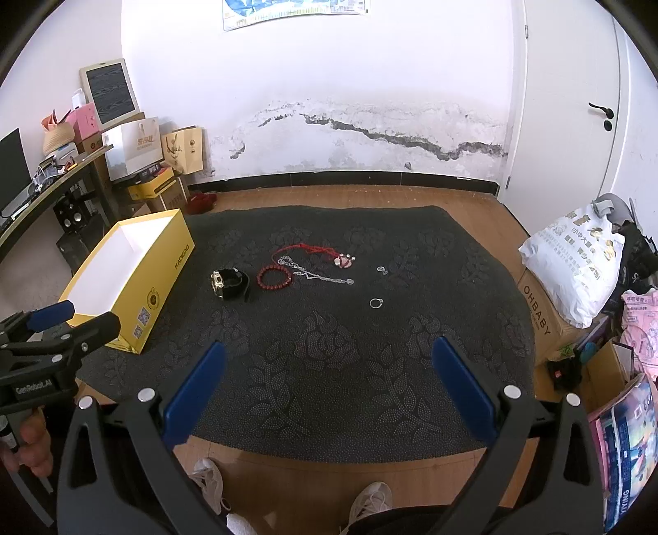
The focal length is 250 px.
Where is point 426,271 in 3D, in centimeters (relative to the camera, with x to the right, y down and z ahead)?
(18.3, 0.4, 45.7)

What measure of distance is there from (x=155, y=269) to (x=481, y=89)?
6.528 ft

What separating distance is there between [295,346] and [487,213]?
166.0 centimetres

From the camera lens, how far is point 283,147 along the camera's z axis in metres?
1.601

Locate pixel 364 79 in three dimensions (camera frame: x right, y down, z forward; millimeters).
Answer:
(217, -1203, 1250)

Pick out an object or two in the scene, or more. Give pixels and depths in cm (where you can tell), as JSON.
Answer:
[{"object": "silver chain", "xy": [333, 280]}, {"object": "red bead bracelet", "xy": [274, 276]}, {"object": "white sack", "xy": [575, 264]}, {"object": "dark patterned mat", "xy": [329, 371], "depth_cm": 32.8}, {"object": "pink pendant", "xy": [344, 261], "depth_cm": 48.8}]

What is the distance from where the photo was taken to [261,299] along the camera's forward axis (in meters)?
0.428

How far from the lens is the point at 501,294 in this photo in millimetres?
400

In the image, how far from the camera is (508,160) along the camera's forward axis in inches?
54.40

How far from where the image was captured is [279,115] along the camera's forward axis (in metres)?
1.440

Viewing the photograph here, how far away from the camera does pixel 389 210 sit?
63.2cm

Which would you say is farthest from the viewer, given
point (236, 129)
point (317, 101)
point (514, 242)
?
point (236, 129)

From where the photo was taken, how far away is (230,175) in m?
1.751

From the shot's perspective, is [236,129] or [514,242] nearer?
[514,242]

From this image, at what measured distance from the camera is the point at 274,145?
159.2cm

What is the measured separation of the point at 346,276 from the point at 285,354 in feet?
0.605

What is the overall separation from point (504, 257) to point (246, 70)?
6.442ft

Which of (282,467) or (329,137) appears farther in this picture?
(329,137)
